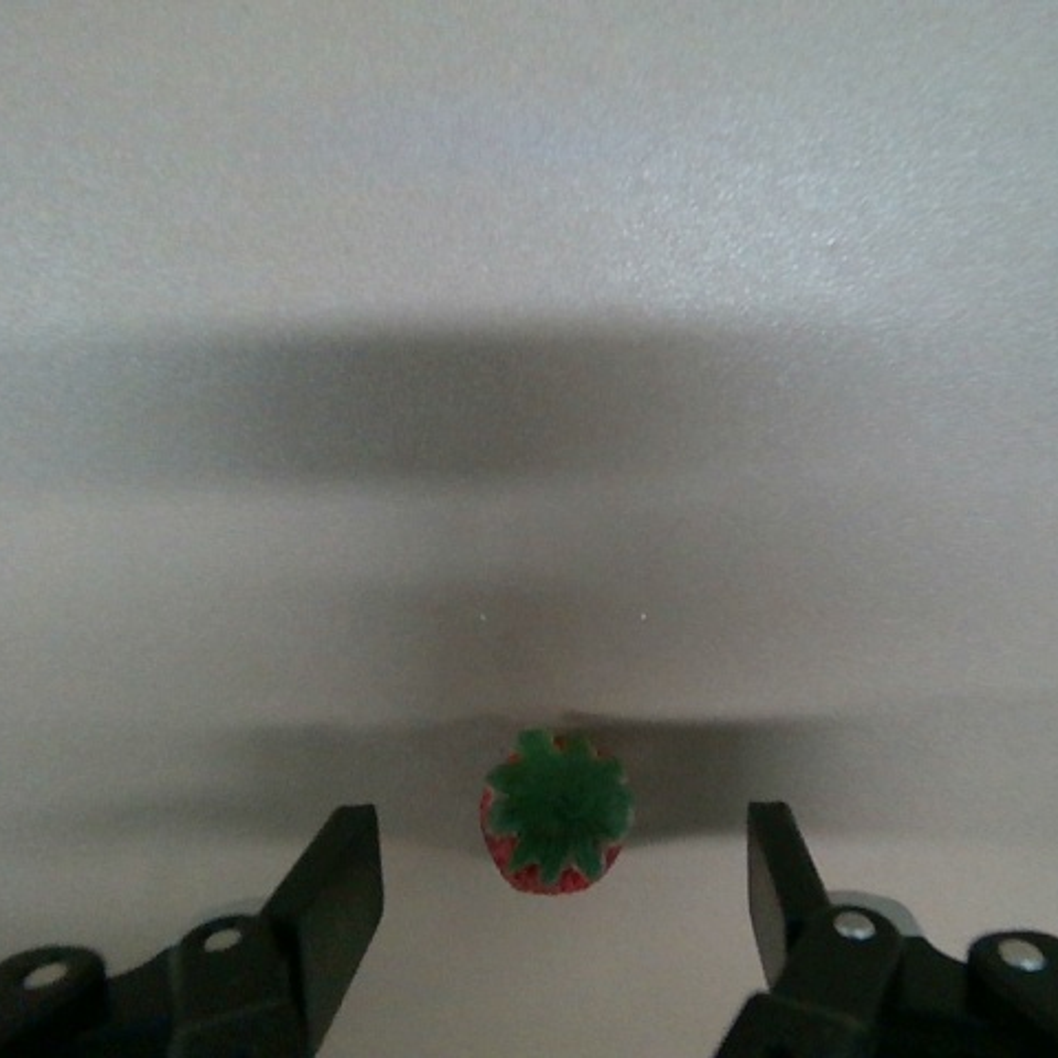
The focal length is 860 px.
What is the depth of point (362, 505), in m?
0.172
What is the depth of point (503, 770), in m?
0.177
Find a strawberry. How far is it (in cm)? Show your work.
Position in the image: (554, 810)
Edges: (556, 737), (556, 893)
Span in the image = 893 - 737 = 156 px
Physical span ≈ 3.2 cm
Distance = focal length * physical span / span in the image = 860 * 3.2 / 156 = 17.6 cm
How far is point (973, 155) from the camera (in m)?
0.153
